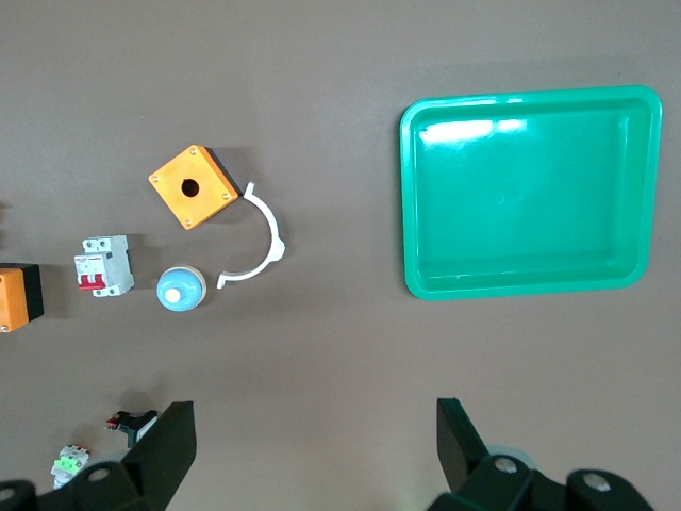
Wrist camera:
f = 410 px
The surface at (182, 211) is 6 centimeters above the table.
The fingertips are 42 centimeters off the table.
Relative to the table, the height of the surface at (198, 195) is 6 centimeters.
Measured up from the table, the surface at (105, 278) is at 6 centimeters.
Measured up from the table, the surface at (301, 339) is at 0 centimeters.
